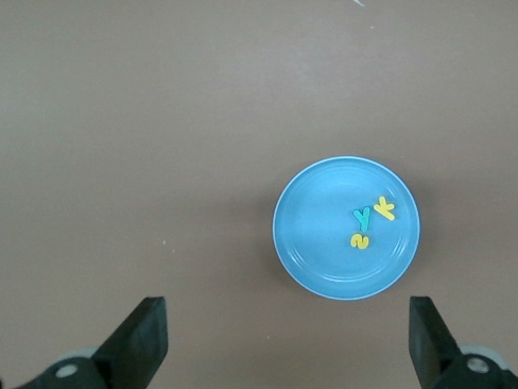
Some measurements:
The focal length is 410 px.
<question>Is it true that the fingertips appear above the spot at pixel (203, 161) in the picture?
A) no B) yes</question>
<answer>A</answer>
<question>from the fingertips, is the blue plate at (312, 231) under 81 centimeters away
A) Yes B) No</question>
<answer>A</answer>
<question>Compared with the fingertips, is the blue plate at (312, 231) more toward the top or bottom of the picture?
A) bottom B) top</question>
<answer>B</answer>
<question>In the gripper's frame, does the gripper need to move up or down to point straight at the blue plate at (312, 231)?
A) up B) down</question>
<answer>B</answer>
